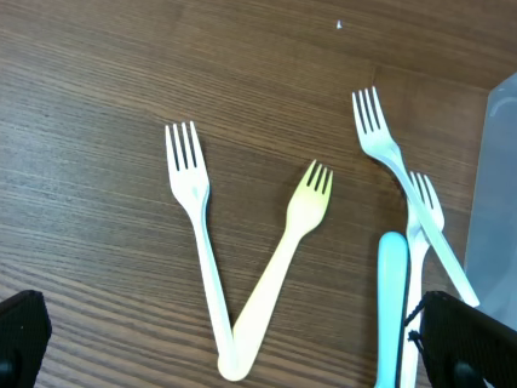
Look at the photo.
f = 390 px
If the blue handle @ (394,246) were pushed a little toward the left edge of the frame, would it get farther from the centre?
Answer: No
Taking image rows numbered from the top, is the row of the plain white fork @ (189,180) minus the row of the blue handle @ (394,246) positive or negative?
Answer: Negative
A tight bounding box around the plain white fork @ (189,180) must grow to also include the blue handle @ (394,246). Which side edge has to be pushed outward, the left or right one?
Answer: Right
